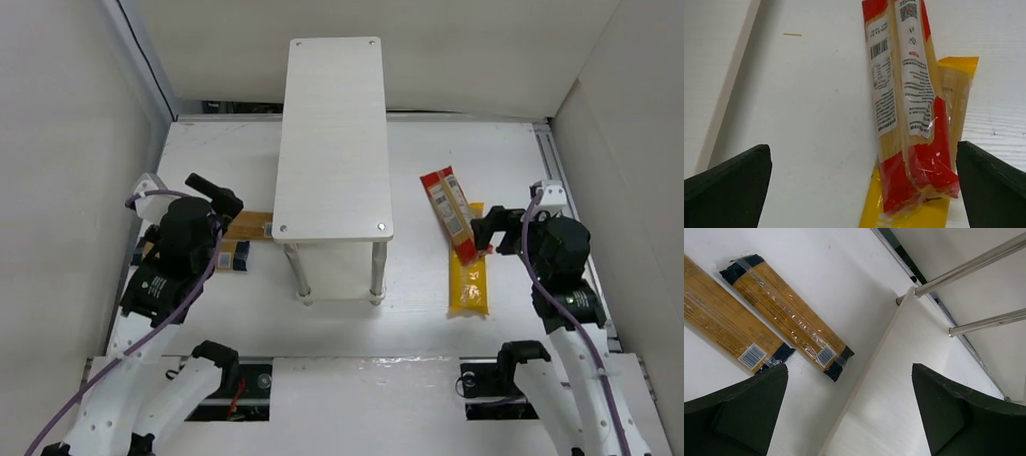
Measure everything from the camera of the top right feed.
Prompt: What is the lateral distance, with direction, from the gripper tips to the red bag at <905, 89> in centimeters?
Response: 3.6 cm right

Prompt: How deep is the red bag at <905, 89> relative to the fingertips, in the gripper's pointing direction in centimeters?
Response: About 14.0 cm

